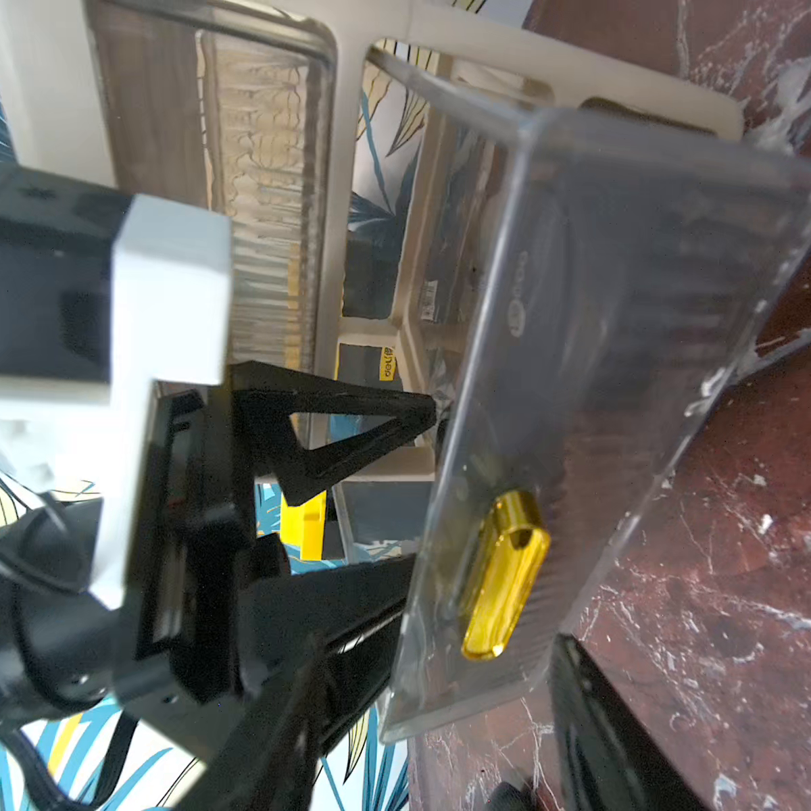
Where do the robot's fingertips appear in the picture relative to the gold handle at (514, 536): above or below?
below
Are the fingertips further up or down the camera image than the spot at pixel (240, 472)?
down
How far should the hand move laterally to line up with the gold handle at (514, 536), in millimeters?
17 millimeters right
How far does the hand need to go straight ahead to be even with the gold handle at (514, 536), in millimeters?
16 millimeters
